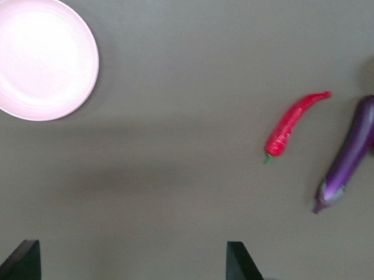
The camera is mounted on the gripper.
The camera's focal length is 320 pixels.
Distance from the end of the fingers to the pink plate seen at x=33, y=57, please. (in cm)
43.4
